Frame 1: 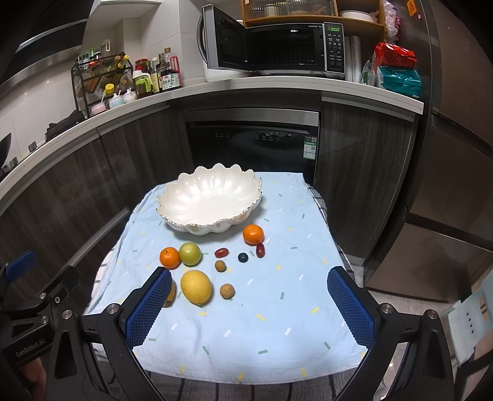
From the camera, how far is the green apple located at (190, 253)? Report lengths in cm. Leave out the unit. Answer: 36
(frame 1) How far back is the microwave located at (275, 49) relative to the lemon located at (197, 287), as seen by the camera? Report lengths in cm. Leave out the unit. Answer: 31
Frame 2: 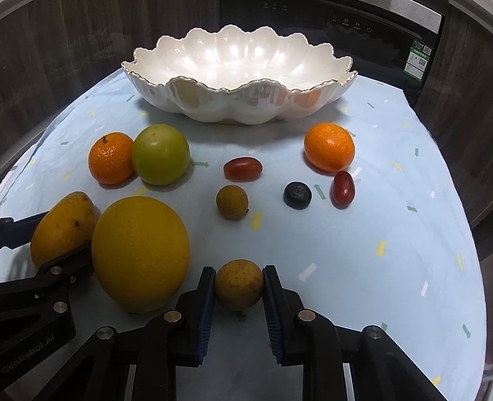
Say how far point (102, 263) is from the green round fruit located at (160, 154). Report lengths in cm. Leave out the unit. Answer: 9
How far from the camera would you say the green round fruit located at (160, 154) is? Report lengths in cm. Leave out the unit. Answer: 15
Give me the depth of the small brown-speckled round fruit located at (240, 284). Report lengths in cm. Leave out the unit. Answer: 10
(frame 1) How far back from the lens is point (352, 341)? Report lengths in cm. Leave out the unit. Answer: 22
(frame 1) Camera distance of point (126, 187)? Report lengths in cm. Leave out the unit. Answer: 64
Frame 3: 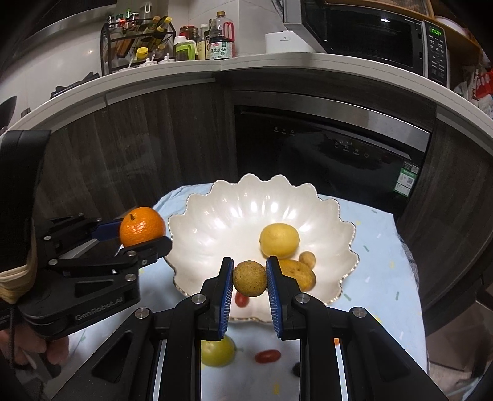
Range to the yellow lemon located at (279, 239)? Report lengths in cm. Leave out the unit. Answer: 26
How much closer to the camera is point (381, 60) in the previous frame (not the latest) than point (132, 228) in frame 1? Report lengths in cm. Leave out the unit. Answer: 11
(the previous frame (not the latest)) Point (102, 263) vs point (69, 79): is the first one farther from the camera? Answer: no
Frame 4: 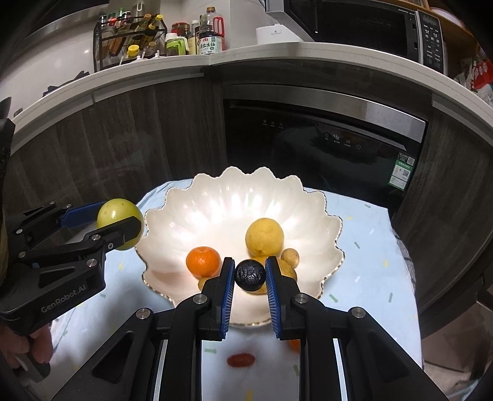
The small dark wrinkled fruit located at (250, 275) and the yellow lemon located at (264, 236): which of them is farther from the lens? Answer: yellow lemon
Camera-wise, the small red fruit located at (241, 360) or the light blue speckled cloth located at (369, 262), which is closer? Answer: small red fruit
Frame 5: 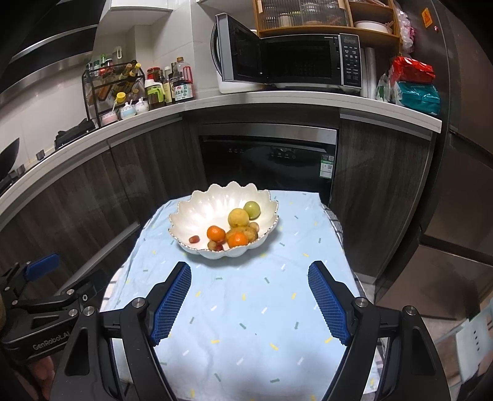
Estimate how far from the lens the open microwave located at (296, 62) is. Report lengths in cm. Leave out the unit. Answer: 60
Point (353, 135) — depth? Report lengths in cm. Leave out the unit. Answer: 48
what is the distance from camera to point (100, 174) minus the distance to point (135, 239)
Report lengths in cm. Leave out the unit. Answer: -19
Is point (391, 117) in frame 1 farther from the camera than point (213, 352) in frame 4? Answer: yes
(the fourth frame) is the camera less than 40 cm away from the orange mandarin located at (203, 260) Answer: yes
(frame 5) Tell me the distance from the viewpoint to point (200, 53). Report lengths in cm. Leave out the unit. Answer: 71
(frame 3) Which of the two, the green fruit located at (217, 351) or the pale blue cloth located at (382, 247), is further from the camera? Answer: pale blue cloth
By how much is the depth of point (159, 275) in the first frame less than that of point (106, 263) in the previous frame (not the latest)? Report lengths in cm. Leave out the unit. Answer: 16
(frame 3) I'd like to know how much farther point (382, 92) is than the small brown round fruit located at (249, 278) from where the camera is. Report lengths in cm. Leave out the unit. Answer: 17
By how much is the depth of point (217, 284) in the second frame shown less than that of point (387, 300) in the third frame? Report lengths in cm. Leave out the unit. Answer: 11
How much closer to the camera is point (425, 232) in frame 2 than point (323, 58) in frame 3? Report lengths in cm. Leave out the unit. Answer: 14
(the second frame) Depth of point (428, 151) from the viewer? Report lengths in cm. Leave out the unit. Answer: 22
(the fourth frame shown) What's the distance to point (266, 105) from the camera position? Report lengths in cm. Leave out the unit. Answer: 47
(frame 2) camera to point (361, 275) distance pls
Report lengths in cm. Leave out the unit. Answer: 13
